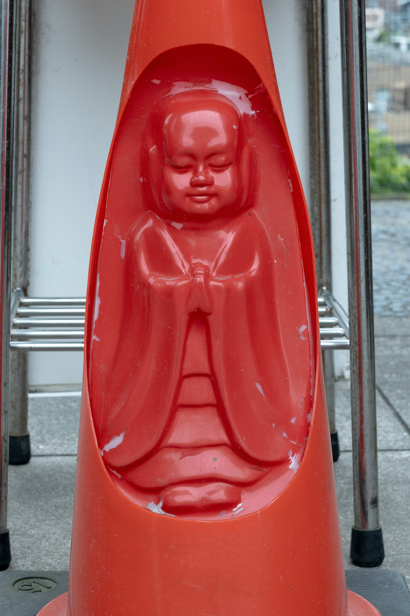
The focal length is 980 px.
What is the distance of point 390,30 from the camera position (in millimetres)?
11058

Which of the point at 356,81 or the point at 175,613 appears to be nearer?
the point at 175,613

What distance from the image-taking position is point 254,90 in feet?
6.30

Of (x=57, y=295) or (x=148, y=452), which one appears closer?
(x=148, y=452)

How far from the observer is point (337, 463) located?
336 centimetres

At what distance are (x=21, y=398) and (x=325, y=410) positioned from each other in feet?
4.97

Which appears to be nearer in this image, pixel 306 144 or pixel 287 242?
pixel 287 242

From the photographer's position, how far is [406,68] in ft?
36.0

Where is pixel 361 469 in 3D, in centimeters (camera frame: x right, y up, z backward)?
(41, -42, -258)

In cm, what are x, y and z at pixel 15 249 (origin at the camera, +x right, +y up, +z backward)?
(-60, 18, -311)

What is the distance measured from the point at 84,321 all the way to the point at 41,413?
1.26 meters

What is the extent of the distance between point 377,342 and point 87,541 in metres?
3.07

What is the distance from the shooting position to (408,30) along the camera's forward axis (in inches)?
432

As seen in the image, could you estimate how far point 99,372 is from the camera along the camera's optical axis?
1.98m

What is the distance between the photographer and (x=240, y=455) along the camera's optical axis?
1.92 m

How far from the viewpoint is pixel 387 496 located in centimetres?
309

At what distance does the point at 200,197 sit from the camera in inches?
73.4

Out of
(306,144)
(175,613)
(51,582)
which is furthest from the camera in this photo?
(306,144)

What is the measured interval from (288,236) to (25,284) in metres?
1.43

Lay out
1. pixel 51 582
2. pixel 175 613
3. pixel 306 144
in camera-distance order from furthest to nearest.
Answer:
pixel 306 144 → pixel 51 582 → pixel 175 613

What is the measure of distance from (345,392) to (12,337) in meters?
1.97

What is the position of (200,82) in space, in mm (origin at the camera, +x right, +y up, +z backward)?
(-9, 440, -1909)

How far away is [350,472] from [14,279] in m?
1.27
